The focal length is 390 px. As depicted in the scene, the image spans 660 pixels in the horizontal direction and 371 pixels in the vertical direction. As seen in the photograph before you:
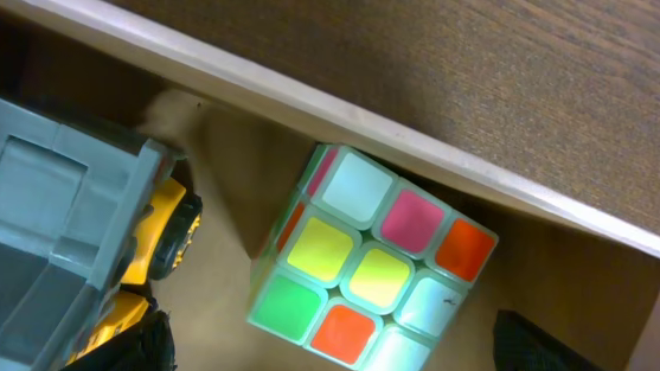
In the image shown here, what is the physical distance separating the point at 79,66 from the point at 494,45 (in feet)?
0.56

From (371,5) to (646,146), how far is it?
15.1 centimetres

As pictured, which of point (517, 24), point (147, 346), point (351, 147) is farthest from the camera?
point (517, 24)

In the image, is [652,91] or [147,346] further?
[652,91]

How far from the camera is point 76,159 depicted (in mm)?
90

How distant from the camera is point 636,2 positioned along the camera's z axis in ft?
0.59

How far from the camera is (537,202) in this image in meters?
0.07

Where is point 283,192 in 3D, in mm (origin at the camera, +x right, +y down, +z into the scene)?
(-19, 3, 161)

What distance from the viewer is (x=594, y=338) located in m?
0.10

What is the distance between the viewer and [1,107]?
8.5 cm

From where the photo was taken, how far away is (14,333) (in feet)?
0.27

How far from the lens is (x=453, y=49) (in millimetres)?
167

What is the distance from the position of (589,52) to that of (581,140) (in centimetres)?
4.0

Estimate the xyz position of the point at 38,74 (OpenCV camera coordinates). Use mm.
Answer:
(-109, -42, 141)

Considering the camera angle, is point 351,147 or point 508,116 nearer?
point 351,147

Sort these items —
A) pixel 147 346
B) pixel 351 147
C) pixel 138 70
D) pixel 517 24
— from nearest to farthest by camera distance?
pixel 147 346 < pixel 351 147 < pixel 138 70 < pixel 517 24

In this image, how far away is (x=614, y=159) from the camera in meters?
0.19

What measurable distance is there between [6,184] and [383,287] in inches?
3.94

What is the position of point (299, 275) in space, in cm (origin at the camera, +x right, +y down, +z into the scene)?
(-0.9, 2.6, 11.0)

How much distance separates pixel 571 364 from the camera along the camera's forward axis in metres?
0.07

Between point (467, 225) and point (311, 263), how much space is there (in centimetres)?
4.9

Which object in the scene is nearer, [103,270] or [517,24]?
[103,270]

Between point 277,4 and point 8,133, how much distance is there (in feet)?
0.34
